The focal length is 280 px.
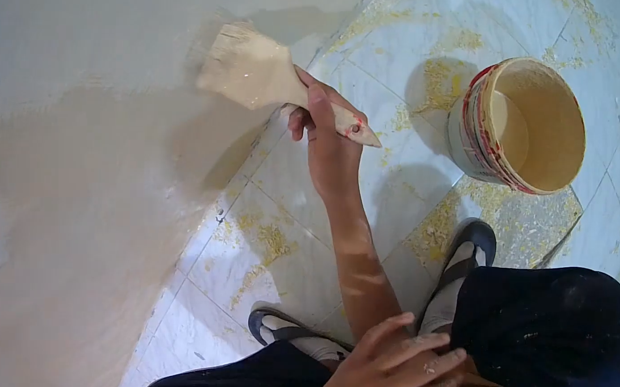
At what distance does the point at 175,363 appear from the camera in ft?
2.198

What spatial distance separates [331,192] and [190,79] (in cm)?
19.3

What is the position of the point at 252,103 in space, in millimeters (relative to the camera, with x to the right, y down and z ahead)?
(-57, -91, 262)

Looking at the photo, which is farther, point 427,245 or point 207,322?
point 207,322

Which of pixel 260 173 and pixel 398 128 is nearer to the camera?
pixel 398 128

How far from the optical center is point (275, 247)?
21.20 inches

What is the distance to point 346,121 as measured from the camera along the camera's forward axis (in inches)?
10.26

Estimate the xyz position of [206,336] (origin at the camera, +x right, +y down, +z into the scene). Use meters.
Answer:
(-0.275, 0.373, 0.618)

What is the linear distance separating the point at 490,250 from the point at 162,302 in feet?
2.654

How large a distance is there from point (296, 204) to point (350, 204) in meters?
0.232

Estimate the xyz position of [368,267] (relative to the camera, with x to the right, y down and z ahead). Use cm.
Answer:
(7.1, 8.9, 32.0)

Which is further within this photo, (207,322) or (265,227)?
(207,322)

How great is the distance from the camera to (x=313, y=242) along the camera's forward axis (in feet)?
1.739

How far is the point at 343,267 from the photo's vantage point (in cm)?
33.9

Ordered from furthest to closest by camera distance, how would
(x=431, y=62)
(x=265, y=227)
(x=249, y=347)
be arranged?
(x=249, y=347) → (x=265, y=227) → (x=431, y=62)

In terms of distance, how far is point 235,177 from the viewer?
0.537 metres

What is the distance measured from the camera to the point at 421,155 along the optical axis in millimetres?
459

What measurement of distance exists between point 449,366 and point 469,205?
357mm

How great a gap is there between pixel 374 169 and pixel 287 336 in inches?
14.58

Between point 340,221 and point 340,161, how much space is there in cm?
8.0

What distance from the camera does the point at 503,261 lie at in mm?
456

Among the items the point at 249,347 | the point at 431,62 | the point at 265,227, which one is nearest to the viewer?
the point at 431,62

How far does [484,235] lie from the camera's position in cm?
44.8
